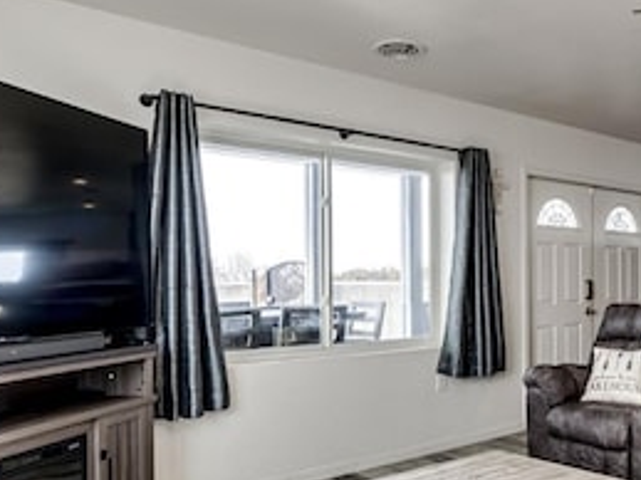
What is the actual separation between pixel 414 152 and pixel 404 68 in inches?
25.8

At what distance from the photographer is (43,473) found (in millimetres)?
2954

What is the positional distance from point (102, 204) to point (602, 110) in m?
3.69

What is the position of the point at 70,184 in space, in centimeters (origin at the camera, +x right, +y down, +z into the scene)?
(-101, -22, 329)

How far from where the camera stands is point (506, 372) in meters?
5.29

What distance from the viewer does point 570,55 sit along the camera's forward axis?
3.96 metres

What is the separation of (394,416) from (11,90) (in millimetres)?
2927

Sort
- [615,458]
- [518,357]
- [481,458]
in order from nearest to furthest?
[481,458], [615,458], [518,357]

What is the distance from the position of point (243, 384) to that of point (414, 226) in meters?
1.76

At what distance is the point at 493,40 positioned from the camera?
383 cm

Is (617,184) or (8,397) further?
(617,184)

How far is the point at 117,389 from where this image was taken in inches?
139

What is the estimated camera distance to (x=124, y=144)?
11.9 feet

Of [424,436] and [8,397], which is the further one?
[424,436]

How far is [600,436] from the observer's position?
3.56 m

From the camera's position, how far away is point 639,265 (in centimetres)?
642

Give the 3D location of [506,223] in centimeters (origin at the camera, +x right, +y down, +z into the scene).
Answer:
(149, -13, 534)

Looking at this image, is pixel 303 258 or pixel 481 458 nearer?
pixel 481 458

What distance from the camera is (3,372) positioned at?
2795 millimetres

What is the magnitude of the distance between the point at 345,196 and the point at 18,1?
202cm

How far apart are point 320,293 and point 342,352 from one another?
16.3 inches

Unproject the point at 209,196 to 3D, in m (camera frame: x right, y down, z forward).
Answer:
(-0.58, -0.23, 4.23)

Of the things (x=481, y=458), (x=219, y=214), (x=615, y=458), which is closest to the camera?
(x=481, y=458)
